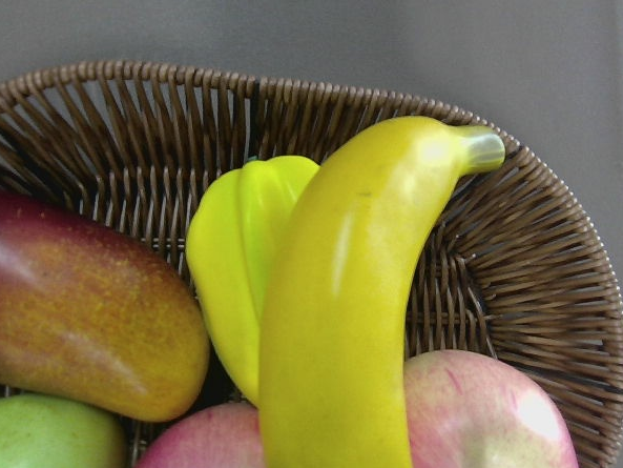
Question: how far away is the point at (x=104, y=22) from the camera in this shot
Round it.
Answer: roughly 9in

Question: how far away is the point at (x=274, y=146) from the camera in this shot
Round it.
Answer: roughly 8in

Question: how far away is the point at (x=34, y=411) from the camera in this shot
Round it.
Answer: roughly 7in

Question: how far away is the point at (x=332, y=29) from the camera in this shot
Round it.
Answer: roughly 9in

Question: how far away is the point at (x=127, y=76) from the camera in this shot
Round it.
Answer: roughly 7in

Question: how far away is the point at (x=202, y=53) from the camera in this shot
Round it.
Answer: roughly 9in

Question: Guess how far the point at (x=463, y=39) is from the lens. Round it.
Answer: roughly 9in

